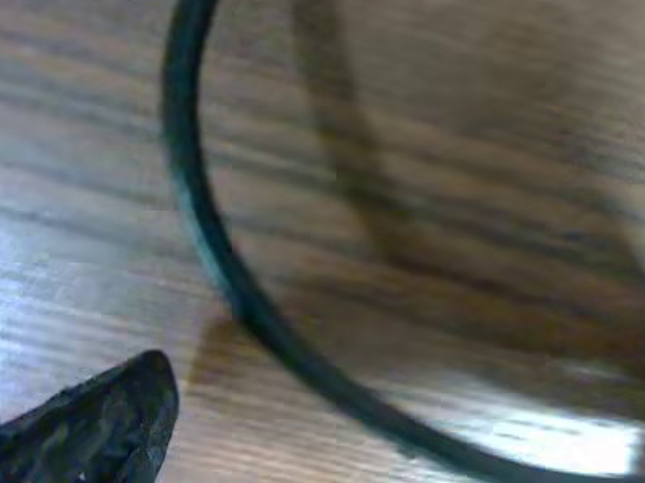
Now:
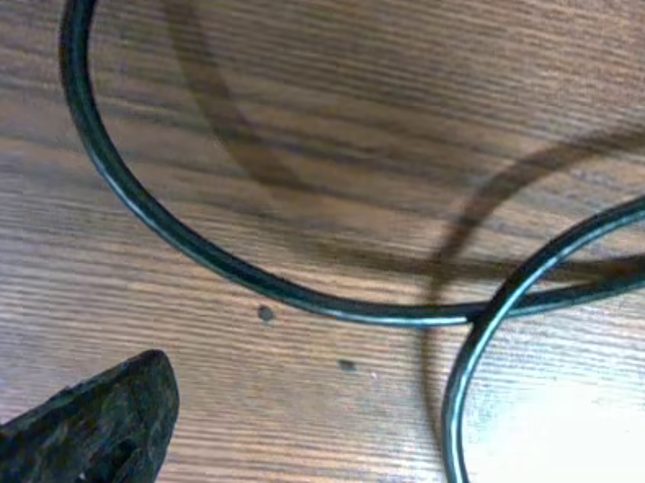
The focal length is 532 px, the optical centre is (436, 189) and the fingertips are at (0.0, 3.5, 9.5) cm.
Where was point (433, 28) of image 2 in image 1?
out of view
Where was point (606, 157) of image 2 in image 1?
out of view
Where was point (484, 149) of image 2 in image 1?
out of view
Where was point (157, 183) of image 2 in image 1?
[268, 263]
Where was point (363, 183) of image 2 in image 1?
[559, 284]
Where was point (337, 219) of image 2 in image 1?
[519, 334]
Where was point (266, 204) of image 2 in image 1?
[420, 304]
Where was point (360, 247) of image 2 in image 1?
[550, 375]
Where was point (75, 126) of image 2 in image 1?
[171, 178]
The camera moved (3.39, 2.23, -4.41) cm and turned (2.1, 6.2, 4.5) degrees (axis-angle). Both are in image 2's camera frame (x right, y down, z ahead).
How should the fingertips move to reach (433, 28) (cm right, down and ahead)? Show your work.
In image 1: out of view, so can't triangulate
Depth ≈ 14.9 cm
Right of the camera = (x - centre x) × depth / focal length = (433 - 436) × 14.9 / 532 = -0.1 cm
Down from the camera = (y - centre y) × depth / focal length = (28 - 189) × 14.9 / 532 = -4.5 cm
From the fingertips = (right, down, depth) - fingertips = (-0.1, -4.5, 14.9) - (0.0, 3.5, 9.5) = (-0.1, -8.0, 5.4) cm
Would closing now pinch that exact spot? no
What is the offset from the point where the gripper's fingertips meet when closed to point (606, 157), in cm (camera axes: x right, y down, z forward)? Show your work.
In image 1: out of view, so can't triangulate
Depth ≈ 15.6 cm
Right of the camera = (x - centre x) × depth / focal length = (606 - 436) × 15.6 / 532 = 5.0 cm
Down from the camera = (y - centre y) × depth / focal length = (157 - 189) × 15.6 / 532 = -0.9 cm
From the fingertips = (right, down, depth) - fingertips = (5.0, -0.9, 15.6) - (0.0, 3.5, 9.5) = (5.0, -4.4, 6.1) cm
Would closing now pinch that exact spot? no
